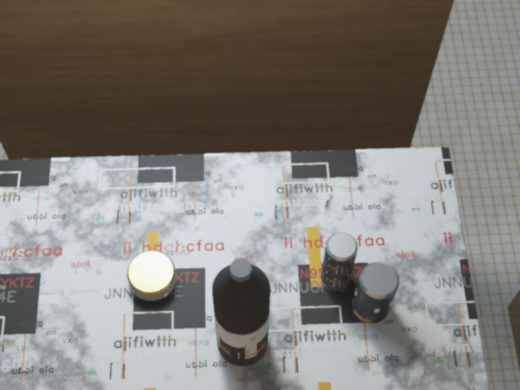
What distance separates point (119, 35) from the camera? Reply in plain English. Point (119, 35) sits 1.73 m from the camera.
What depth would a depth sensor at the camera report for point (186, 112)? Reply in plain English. Point (186, 112) lies at roughly 1.97 m from the camera.
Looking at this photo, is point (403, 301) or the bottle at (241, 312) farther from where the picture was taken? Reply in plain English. Looking at point (403, 301) and the bottle at (241, 312), the one further back is point (403, 301).
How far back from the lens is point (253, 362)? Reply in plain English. Point (253, 362) sits 1.49 m from the camera.
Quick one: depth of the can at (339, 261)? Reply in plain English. The distance from the camera to the can at (339, 261) is 1.45 m.
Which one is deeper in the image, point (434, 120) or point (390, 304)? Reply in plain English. Of the two, point (390, 304) and point (434, 120), the farther is point (434, 120).
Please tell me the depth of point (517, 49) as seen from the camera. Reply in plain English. From the lens, point (517, 49) is about 2.96 m away.
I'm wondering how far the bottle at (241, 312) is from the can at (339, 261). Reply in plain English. Going straight from the can at (339, 261) to the bottle at (241, 312) covers 0.24 m.
